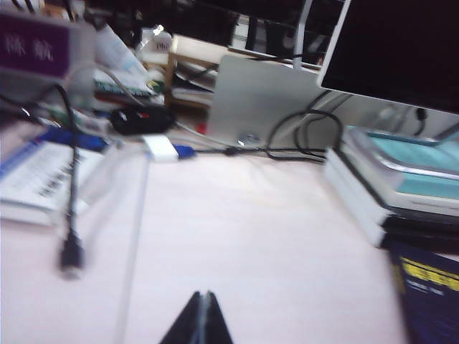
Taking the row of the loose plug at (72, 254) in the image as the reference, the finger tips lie below it.
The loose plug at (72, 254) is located 25.3 cm from the end effector's fingertips.
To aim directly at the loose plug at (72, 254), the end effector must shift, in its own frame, down.
